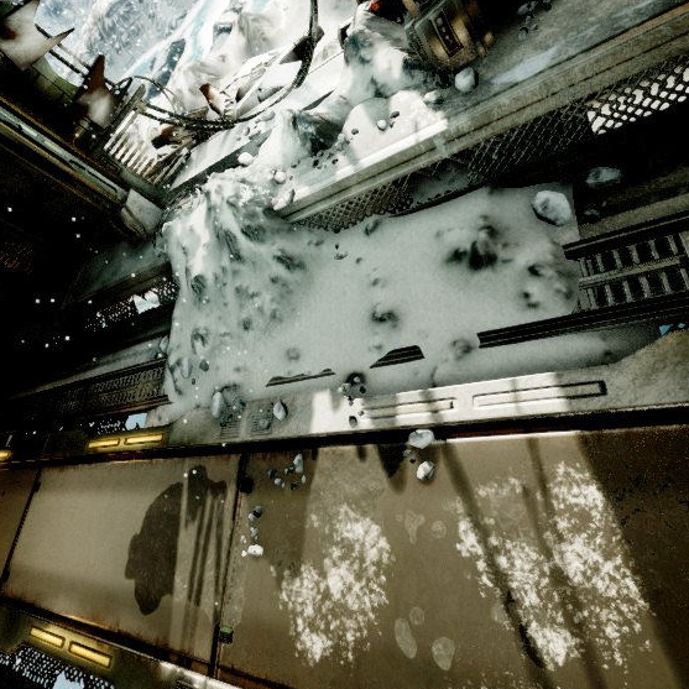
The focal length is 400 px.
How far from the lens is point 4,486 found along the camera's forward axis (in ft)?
17.7

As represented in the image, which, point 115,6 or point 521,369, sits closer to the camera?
point 521,369

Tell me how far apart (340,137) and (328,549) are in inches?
122

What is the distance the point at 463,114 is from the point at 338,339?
5.87 ft

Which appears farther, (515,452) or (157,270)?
(157,270)

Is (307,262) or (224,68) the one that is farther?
(224,68)

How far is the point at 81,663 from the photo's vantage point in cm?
330

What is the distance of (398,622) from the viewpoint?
2166mm

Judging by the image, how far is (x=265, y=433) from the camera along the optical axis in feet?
10.2

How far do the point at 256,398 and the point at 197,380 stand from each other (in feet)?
2.76

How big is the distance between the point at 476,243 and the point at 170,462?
323 cm

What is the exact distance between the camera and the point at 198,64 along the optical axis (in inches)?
243

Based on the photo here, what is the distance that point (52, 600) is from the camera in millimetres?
3889

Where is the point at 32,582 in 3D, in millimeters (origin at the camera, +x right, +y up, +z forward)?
(-3260, -2471, 4189)

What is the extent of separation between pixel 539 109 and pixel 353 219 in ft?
4.86

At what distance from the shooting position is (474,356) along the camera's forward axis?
95.6 inches

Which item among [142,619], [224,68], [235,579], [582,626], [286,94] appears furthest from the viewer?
[224,68]

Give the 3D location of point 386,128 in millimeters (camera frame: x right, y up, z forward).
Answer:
(324, 1679, 3005)

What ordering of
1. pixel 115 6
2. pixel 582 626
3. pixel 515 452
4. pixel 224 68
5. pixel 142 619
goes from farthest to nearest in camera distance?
pixel 115 6 → pixel 224 68 → pixel 142 619 → pixel 515 452 → pixel 582 626

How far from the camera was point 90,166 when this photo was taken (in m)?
4.36

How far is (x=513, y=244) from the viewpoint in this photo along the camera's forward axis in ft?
8.12

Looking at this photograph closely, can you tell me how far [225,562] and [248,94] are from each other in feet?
15.9

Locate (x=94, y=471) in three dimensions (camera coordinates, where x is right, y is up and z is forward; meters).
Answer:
(-2.71, -1.37, 4.32)
